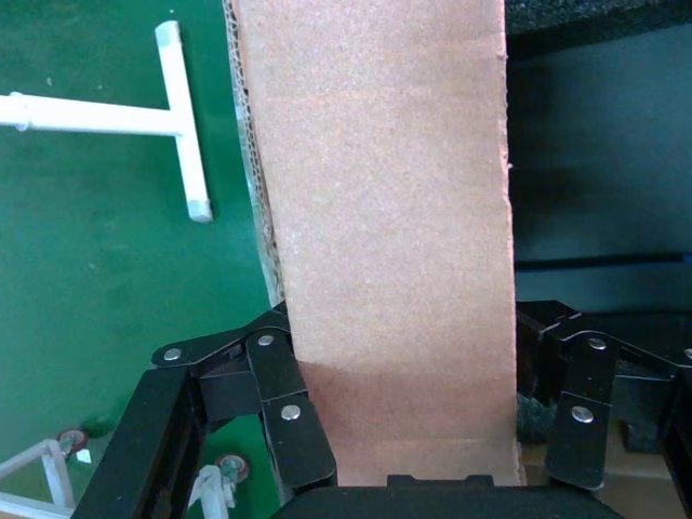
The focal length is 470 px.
Operator: Which is more close to camera, pixel (x=646, y=98) or pixel (x=81, y=468)?
Robot: pixel (x=646, y=98)
Operator: Depth ordering question: pixel (x=682, y=135) in front of pixel (x=101, y=438) relative to the camera? Answer yes or no.
Robot: yes
Operator: Find the distance between pixel (x=599, y=276) and the camera. Write numbers in words.
Robot: fifteen inches
Operator: Which is farther out, pixel (x=665, y=235) or pixel (x=91, y=441)?
Robot: pixel (x=91, y=441)
Operator: Pixel (x=682, y=135) from pixel (x=665, y=235), distance? Write numbers in words.
Robot: three inches
